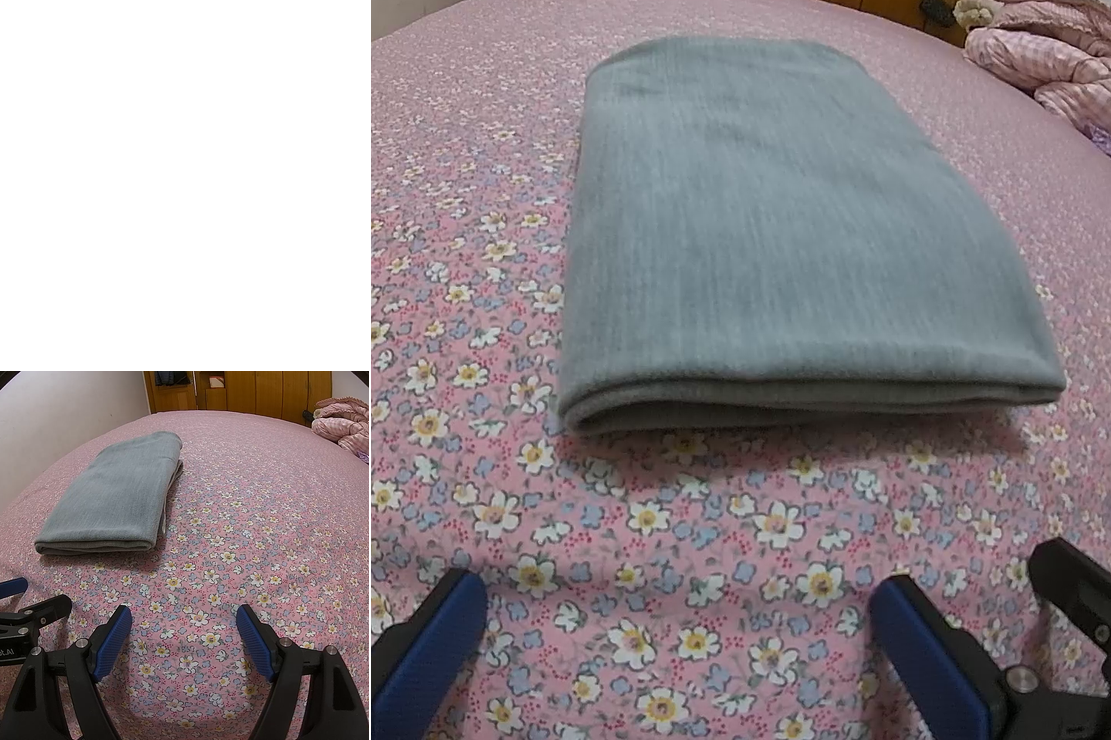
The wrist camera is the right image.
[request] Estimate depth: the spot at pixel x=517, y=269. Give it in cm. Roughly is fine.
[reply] The depth is 15 cm.
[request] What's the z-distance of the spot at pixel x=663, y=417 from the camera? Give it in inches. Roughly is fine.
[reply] I'd estimate 4 in.
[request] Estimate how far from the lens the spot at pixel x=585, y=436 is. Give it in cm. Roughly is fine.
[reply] Somewhere near 12 cm.
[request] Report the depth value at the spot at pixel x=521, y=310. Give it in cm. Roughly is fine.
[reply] The depth is 14 cm.
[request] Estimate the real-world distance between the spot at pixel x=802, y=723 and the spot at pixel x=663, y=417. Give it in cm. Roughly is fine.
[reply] That's roughly 8 cm.
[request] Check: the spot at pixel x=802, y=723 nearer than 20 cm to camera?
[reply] yes
